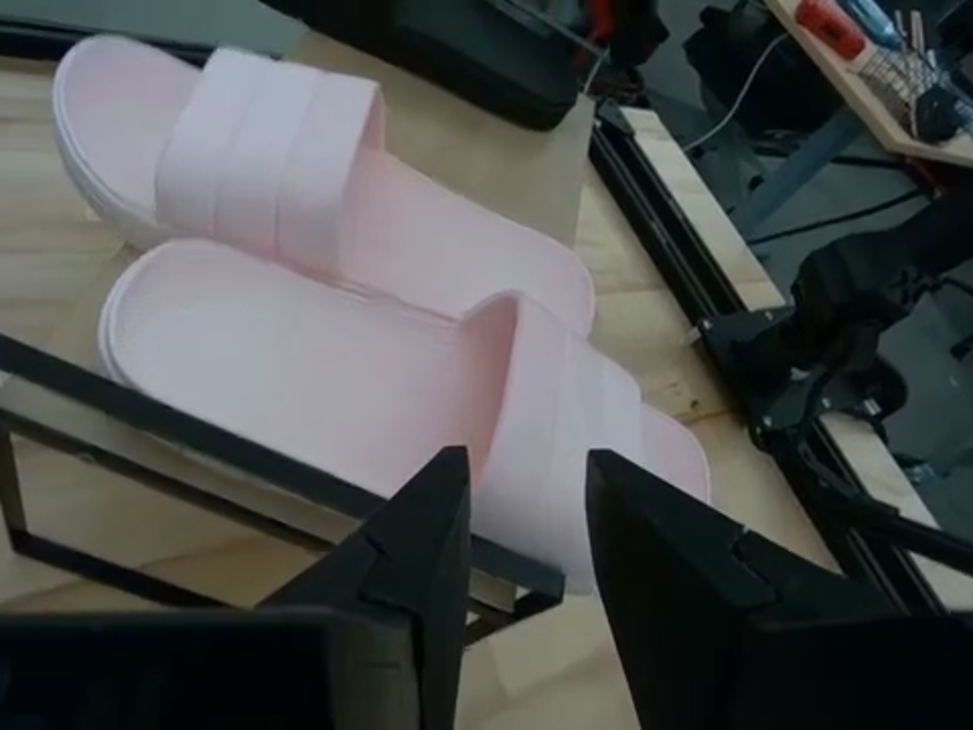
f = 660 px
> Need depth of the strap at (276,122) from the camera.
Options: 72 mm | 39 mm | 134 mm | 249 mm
249 mm
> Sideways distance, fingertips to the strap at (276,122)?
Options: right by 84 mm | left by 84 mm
left by 84 mm
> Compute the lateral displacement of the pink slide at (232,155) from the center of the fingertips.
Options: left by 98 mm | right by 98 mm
left by 98 mm
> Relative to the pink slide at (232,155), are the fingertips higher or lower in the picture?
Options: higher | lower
lower
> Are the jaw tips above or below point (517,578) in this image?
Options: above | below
above
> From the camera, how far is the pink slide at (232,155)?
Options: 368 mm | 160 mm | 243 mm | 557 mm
243 mm
